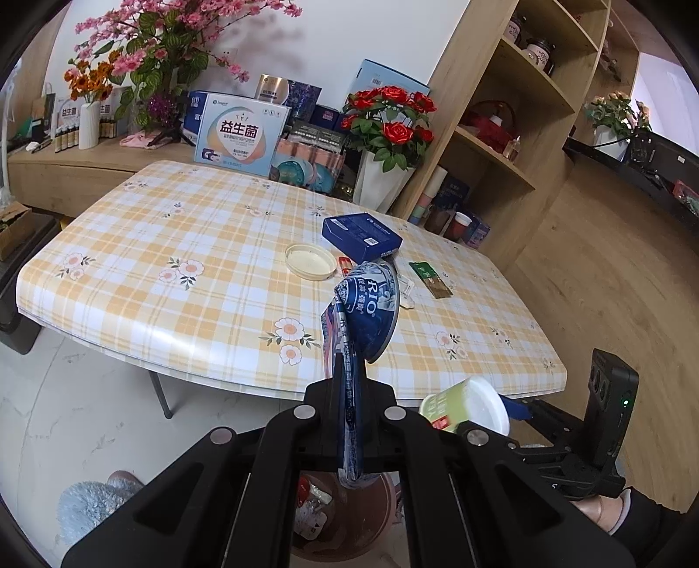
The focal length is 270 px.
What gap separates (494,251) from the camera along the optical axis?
953 mm

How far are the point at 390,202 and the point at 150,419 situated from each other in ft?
3.21

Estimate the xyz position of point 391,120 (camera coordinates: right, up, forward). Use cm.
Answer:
(11.3, 44.1, 59.2)

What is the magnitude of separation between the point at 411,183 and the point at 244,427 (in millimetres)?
897

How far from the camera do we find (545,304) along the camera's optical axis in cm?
78.3

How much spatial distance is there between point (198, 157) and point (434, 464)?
952mm

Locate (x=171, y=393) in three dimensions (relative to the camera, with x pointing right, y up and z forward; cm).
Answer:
(-50.5, -29.7, 60.9)

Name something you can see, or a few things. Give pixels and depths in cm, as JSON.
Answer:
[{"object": "blue box", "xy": [360, 235], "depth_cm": 53.2}, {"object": "green packet", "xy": [429, 280], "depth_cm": 56.8}, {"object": "lid", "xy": [309, 262], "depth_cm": 46.1}]

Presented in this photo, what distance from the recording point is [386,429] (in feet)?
0.24

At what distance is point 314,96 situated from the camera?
2.367 ft

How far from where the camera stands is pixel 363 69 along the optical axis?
0.72 meters

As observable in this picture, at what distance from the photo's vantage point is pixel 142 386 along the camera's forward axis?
0.57 meters

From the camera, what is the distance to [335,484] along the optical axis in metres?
0.57

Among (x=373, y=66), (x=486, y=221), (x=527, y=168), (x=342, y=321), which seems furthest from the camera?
(x=486, y=221)

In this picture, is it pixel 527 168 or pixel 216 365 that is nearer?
pixel 216 365

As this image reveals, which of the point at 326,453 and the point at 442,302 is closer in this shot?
the point at 326,453

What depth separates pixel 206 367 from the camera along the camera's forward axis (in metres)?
0.26
